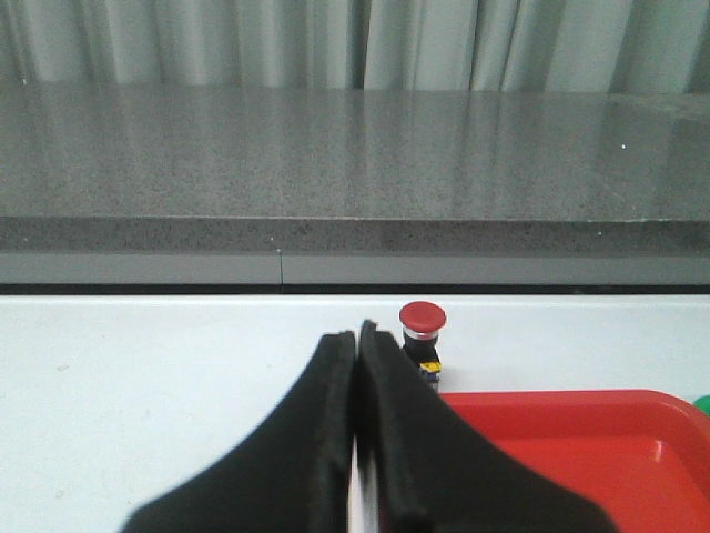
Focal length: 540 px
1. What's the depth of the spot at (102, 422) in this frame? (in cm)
approx. 44.2 centimeters
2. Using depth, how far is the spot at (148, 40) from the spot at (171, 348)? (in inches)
approx. 28.3 inches
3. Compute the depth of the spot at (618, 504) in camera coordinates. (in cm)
approx. 38.3 centimeters
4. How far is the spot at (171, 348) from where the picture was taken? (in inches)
approx. 20.6 inches
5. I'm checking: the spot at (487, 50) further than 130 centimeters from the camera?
no
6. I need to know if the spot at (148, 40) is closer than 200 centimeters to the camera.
yes
